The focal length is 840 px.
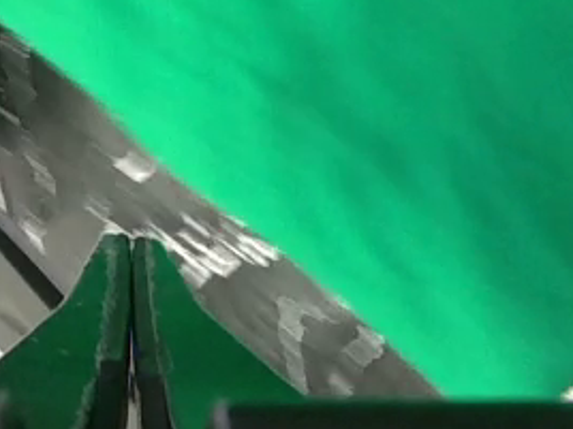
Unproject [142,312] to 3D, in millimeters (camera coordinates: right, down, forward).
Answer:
(-18, 12, 103)

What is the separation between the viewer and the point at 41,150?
341 millimetres

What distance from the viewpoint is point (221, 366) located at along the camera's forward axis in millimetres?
88

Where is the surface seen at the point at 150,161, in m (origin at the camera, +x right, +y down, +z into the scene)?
(-0.046, -0.018, 0.280)

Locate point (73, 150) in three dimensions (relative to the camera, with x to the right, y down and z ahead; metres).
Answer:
(-0.083, -0.025, 0.318)

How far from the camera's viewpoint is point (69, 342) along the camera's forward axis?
92 mm

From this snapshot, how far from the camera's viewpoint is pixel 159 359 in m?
0.089

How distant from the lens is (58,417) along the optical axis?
0.231 feet

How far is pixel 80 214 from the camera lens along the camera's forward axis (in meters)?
0.346

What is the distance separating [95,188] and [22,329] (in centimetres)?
19.6

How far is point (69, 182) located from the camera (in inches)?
13.29

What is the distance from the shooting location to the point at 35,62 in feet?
0.996

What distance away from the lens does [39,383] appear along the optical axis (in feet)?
0.263
